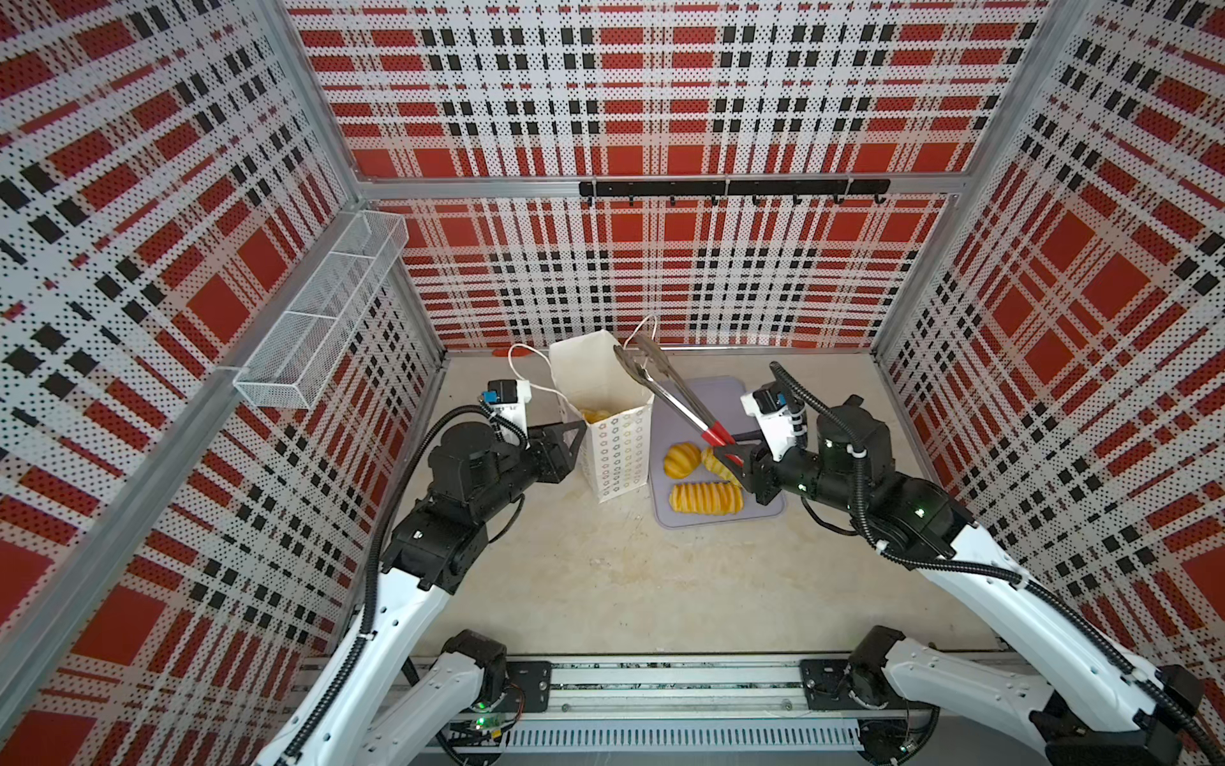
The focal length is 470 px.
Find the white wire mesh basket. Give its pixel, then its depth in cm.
(289, 367), 69.4 cm
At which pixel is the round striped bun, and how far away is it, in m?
(681, 458), 0.980 m
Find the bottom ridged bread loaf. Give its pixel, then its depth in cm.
(690, 498), 91.9 cm
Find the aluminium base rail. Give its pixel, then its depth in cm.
(617, 704), 74.1 cm
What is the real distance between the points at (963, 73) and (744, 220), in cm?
41.8
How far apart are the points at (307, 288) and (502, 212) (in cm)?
39.5
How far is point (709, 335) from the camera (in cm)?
127.2
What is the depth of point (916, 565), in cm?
47.2
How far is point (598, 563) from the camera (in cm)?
88.2
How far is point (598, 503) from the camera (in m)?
0.953
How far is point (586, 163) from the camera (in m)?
0.895
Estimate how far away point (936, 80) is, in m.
0.792
